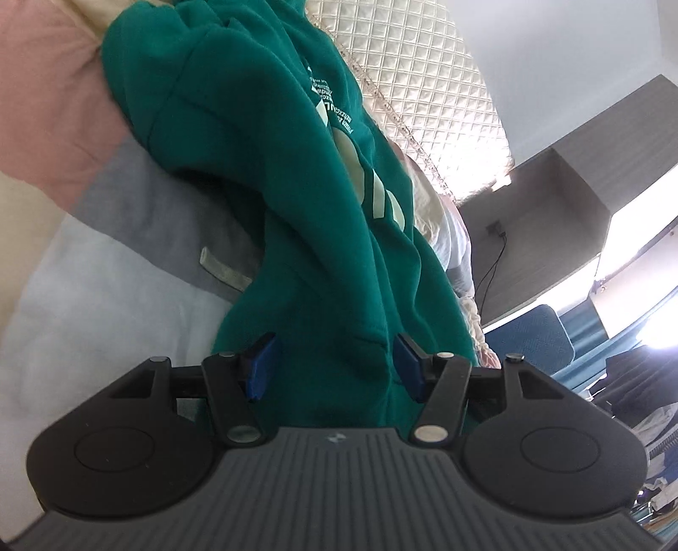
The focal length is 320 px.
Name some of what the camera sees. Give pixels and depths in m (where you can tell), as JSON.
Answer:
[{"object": "blue chair", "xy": [534, 339], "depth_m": 1.308}, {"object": "green sweatshirt", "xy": [297, 191]}, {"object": "quilted cream headboard", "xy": [424, 85], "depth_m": 0.892}, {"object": "patchwork quilt", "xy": [85, 271], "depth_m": 0.131}]

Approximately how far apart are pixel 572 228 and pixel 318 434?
1.772m

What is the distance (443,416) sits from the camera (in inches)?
2.64

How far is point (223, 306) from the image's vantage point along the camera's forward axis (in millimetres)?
197

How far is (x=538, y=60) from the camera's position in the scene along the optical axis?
0.938 metres

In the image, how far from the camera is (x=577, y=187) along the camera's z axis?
1.151m

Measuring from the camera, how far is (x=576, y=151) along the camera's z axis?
43.26 inches

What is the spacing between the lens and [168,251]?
181 mm

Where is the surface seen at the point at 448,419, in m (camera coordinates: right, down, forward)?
(0.026, 0.036, 0.065)

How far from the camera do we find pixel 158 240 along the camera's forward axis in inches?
7.04

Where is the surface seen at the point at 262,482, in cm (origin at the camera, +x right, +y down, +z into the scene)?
(-1.4, 3.9, 4.6)

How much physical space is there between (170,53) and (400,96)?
91.7 centimetres

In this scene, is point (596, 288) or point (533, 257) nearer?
point (533, 257)

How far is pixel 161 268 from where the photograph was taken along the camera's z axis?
0.173 metres

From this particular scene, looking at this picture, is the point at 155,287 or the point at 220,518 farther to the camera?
the point at 155,287

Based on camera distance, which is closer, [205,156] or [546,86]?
[205,156]

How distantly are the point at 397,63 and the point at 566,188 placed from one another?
3.650ft

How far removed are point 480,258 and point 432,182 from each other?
0.659 metres
